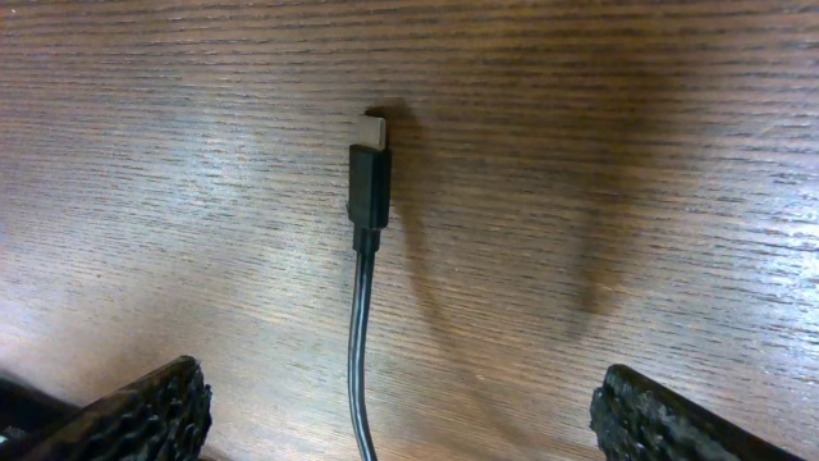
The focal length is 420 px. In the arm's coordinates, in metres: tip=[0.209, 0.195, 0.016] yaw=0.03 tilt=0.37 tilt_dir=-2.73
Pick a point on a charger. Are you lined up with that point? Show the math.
Charger: pixel (358, 334)
Going straight down, the gripper lands at: (439, 304)
Offset right in the image ≈ -0.018 m
Offset up in the image ≈ -0.002 m
Image right, in the arm's axes = (cos(yaw), sin(yaw)) = (cos(0.03), sin(0.03)) = (1.000, 0.030)
Image up, in the arm's axes = (-sin(yaw), cos(yaw)) = (-0.030, 1.000)
Move = offset right * image right + offset up * image up = -0.018 * (1.000, 0.030) + (-0.002) * (-0.030, 1.000) = (-0.018, -0.003) m
New position = tip + move = (0.209, 0.195) + (-0.018, -0.003) = (0.191, 0.192) m
Length of the move = sqrt((-0.018)^2 + (-0.003)^2) = 0.018 m
Lined up (within 0.02 m)? 0.018 < 0.02, so yes
